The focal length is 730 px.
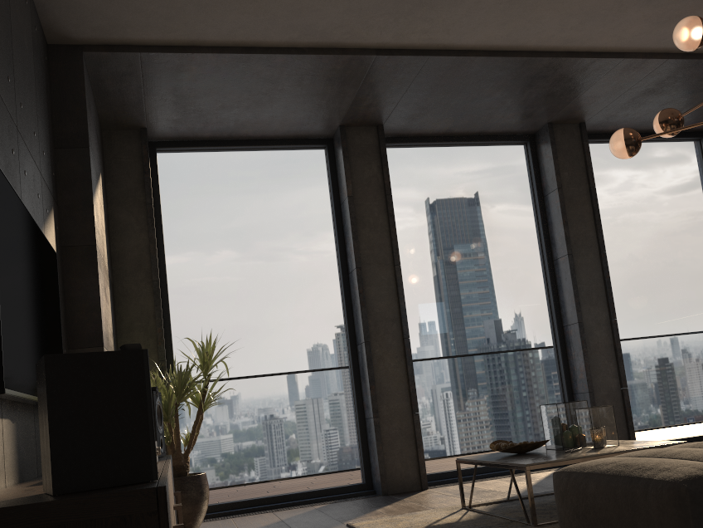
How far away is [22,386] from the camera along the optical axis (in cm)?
238

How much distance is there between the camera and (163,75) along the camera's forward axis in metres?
4.98

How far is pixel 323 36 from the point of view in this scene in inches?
190

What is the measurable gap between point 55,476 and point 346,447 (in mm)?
4367

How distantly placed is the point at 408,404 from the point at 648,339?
252cm

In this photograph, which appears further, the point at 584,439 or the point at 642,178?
the point at 642,178

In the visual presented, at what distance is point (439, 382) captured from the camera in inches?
243

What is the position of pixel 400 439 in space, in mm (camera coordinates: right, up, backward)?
(390, -1387, -5704)

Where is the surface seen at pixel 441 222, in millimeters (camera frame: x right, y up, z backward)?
(794, 365, -6497)

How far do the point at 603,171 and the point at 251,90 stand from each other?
11.6 feet

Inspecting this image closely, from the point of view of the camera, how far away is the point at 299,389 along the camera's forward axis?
231 inches

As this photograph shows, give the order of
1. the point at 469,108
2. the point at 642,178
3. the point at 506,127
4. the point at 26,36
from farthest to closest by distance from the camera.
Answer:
the point at 642,178, the point at 506,127, the point at 469,108, the point at 26,36

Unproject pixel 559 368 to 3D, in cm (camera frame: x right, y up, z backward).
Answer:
(185, -93, -645)

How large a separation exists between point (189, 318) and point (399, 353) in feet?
5.58

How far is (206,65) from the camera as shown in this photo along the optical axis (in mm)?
4909

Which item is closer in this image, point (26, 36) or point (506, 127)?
point (26, 36)

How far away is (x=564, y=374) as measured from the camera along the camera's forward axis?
6404 millimetres

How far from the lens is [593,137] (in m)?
7.01

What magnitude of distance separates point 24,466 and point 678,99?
19.4 ft

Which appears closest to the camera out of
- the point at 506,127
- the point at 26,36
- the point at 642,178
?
the point at 26,36

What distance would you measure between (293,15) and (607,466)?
125 inches

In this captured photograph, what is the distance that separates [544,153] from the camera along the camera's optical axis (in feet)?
22.0

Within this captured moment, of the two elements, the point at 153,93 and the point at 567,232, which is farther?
the point at 567,232
